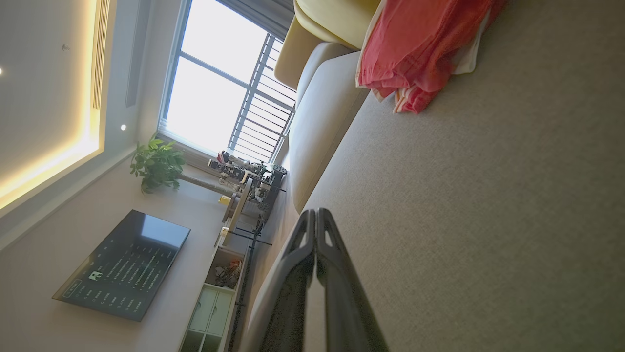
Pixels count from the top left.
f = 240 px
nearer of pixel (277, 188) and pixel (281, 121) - pixel (277, 188)
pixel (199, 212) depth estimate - 344 centimetres
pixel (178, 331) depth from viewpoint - 228 centimetres
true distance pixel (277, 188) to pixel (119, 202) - 203 centimetres
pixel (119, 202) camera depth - 308 centimetres
